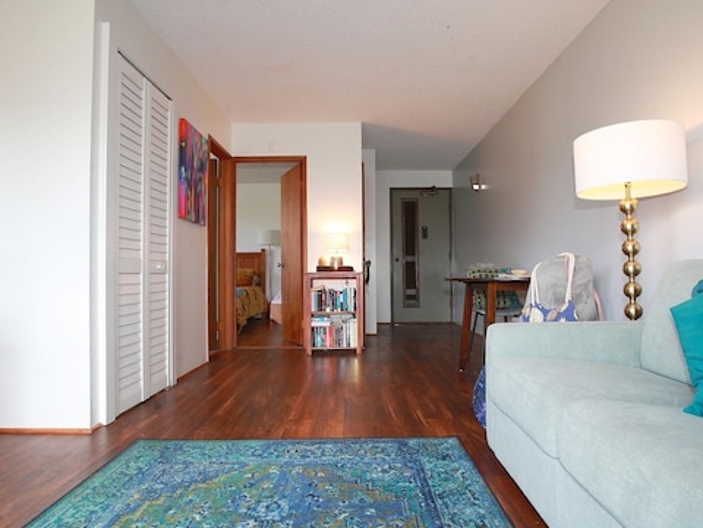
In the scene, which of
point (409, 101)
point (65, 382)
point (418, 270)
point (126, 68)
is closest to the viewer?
point (65, 382)

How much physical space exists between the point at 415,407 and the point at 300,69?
2718 millimetres

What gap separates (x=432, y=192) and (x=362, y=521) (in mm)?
6127

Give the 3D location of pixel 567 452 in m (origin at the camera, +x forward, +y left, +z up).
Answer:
(1.01, -0.54, -0.47)

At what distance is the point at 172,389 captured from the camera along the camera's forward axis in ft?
10.1

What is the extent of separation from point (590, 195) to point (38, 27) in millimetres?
2857

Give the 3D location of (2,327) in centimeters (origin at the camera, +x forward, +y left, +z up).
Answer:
(231, 170, -32)

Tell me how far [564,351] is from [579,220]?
1.56 meters

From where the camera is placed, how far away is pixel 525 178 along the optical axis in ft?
12.5

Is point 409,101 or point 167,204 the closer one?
point 167,204

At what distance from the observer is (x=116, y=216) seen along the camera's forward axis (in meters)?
2.50

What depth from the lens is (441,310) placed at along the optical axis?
686 cm

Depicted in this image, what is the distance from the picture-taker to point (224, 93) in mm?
4063

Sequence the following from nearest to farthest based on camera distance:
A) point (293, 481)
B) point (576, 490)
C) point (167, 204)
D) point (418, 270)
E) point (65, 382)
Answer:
point (576, 490)
point (293, 481)
point (65, 382)
point (167, 204)
point (418, 270)

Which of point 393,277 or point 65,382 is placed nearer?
point 65,382

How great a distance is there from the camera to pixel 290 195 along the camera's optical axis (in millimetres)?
4965

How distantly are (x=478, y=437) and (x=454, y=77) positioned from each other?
2.90 metres

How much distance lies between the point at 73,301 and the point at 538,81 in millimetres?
3645

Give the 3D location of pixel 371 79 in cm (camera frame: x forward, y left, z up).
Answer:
(367, -18, 155)

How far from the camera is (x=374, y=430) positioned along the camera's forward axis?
6.78 feet

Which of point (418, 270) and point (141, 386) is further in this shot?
point (418, 270)

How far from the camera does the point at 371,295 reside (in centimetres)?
569

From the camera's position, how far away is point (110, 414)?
2.37 m
